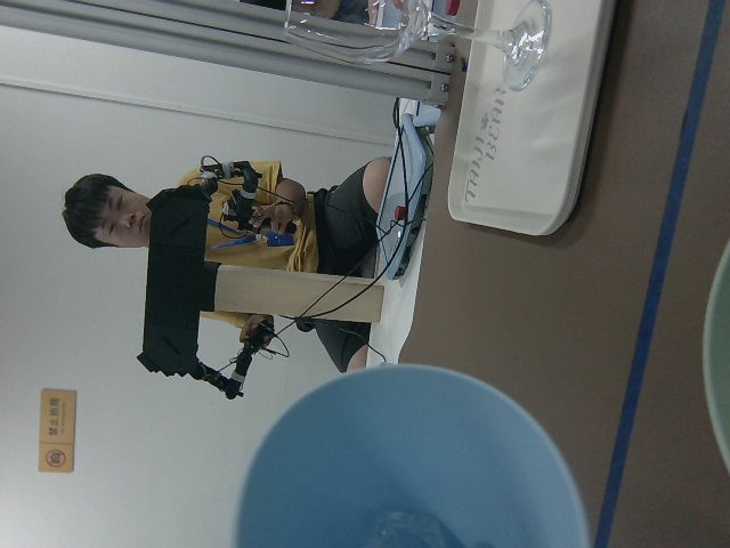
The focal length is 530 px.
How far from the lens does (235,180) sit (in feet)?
4.29

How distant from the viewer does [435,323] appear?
586 mm

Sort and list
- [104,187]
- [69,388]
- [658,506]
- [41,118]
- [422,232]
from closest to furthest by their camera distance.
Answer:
[658,506], [422,232], [104,187], [41,118], [69,388]

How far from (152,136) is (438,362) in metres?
2.07

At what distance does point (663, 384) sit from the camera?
26.1 cm

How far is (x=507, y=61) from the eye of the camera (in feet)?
1.49

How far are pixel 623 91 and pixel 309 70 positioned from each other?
1.123ft

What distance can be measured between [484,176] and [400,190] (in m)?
0.60

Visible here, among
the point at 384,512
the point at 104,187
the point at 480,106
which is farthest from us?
the point at 104,187

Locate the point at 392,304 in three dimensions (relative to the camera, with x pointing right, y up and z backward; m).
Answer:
(0.060, -0.060, -1.169)

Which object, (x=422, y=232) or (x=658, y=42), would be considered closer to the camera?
(x=658, y=42)

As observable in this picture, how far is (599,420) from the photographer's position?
11.96 inches

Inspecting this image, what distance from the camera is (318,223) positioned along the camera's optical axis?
5.308 ft

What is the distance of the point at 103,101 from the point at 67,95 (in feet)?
0.45

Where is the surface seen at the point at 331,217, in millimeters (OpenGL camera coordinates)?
(-100, 175, -1556)

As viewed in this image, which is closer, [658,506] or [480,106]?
[658,506]

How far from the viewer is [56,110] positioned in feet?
7.14

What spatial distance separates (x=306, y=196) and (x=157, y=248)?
654mm

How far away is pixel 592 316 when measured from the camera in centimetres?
31.9

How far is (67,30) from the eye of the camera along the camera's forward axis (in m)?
0.50

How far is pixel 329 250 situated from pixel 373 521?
140.1 cm

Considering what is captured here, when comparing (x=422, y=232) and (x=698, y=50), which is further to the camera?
(x=422, y=232)

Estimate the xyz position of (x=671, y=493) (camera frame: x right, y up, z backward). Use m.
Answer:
(0.144, -0.102, -0.248)
